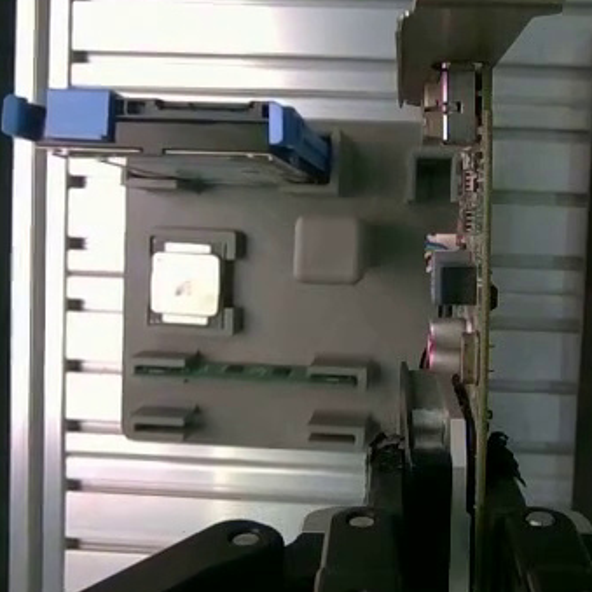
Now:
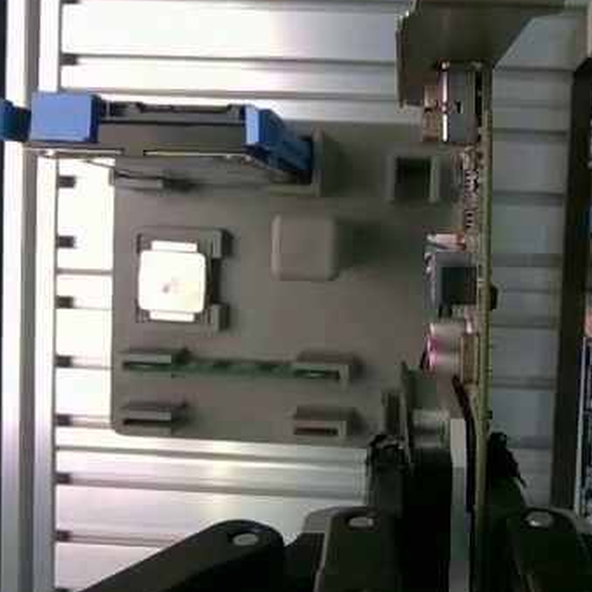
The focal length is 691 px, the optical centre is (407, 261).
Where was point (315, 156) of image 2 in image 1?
[333, 155]
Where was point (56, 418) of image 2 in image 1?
[66, 423]
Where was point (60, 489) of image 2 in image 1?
[70, 496]
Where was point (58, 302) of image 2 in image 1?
[68, 305]
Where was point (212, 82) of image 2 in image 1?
[218, 80]
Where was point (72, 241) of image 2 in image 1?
[82, 243]
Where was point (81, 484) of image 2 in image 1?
[91, 491]
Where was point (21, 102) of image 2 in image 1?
[34, 99]
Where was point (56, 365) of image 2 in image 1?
[66, 369]
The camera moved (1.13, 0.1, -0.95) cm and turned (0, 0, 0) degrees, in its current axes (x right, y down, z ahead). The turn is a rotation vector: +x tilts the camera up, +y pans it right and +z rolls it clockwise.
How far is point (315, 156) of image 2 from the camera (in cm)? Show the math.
Same point in image 1: (333, 155)
Lens distortion: small
Corrected for the turn = (333, 155) rotated by (0, 0, 0) degrees = (333, 155)
Shift in x = 333 - 315 = 18 px
Pixels from centre = 333 - 407 = -74 px
Depth = (focal length · move right - pixels from centre · move ahead) / shift = (691 · 1.13 - (-74) · (-0.95)) / 18 = (780.83 - 70.3) / 18 = 710.53 / 18 = 39.5 cm
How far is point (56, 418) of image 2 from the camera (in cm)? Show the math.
Same point in image 1: (66, 423)
Lens distortion: small
Corrected for the turn = (66, 423) rotated by (0, 0, 0) degrees = (66, 423)
Shift in x = 66 - 56 = 10 px
Pixels from centre = 66 - 407 = -341 px
Depth = (focal length · move right - pixels from centre · move ahead) / shift = (691 · 1.13 - (-341) · (-0.95)) / 10 = (780.83 - 323.95) / 10 = 456.88 / 10 = 45.7 cm
